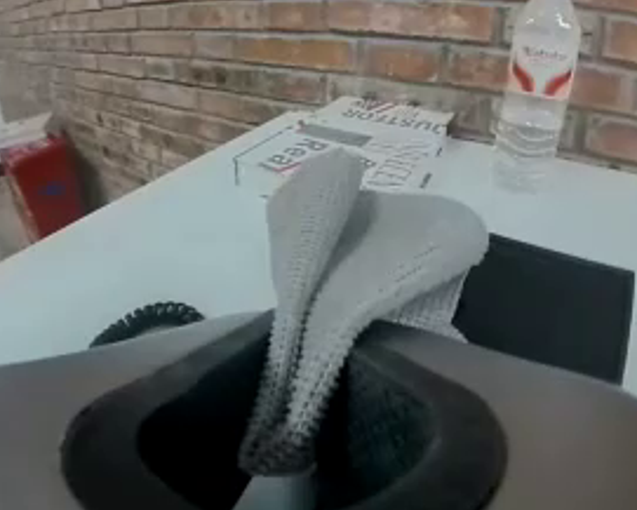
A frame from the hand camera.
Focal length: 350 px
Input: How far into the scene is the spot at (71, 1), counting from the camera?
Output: 70.9 cm
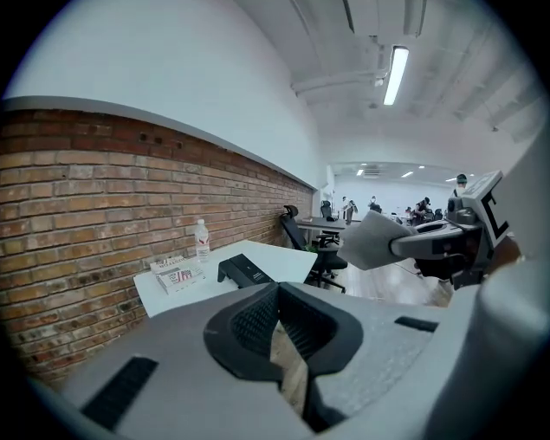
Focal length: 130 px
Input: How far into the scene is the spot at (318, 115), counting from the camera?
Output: 257.3 cm
